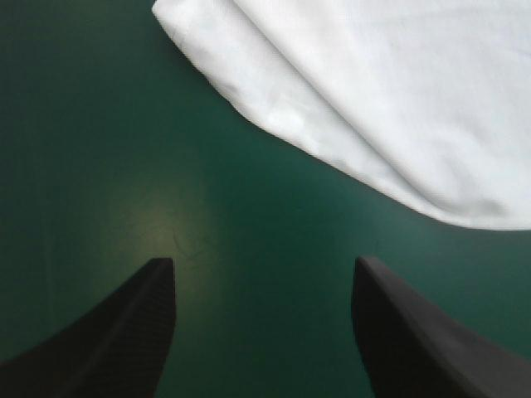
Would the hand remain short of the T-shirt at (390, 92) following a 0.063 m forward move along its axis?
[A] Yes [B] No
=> [A]
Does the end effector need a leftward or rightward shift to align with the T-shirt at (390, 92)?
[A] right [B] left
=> [A]
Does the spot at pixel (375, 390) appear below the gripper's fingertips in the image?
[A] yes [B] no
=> [A]
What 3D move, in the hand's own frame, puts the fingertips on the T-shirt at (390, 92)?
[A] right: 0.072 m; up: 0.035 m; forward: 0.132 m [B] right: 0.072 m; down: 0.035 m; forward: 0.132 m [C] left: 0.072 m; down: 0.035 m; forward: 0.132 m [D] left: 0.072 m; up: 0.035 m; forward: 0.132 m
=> [A]
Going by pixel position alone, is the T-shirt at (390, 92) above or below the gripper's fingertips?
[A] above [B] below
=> [A]
